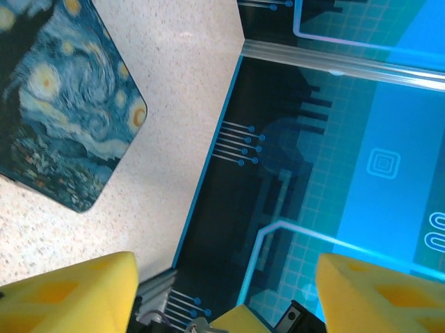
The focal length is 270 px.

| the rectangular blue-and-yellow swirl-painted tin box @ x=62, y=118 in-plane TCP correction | Left by 4.7 inches, up by 0.6 inches |
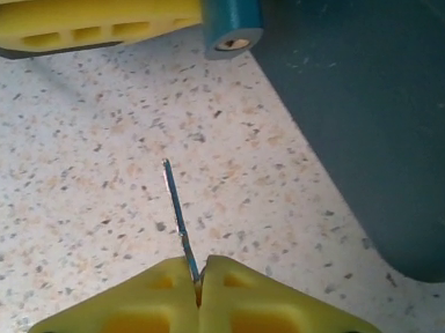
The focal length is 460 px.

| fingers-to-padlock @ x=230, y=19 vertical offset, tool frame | Up by 1.9 inches |
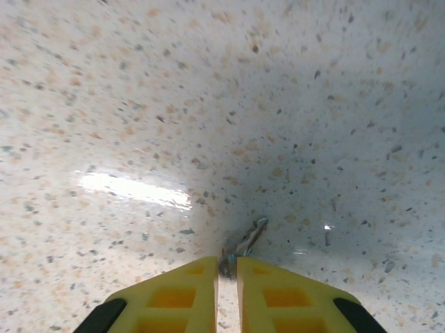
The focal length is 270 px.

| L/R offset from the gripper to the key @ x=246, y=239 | Right by 0.3 inches |
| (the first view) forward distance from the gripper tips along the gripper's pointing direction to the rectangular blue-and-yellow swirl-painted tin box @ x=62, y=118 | 4.7 inches |
